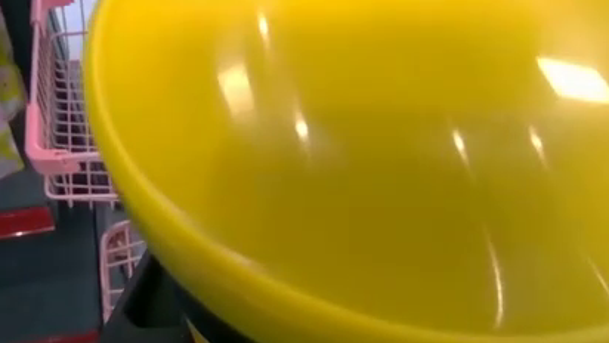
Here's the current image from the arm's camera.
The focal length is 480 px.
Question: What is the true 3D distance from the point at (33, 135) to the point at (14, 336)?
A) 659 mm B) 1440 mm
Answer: A) 659 mm

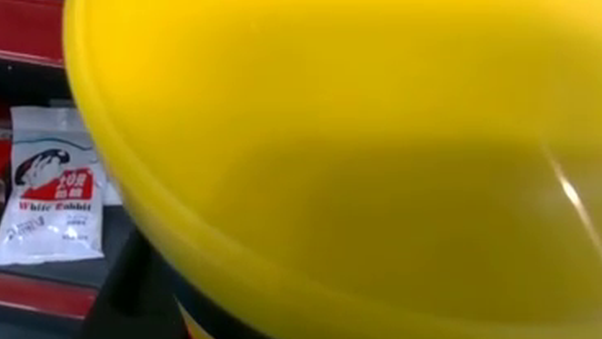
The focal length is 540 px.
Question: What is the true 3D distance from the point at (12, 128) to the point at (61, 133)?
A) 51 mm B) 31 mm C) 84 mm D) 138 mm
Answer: C) 84 mm

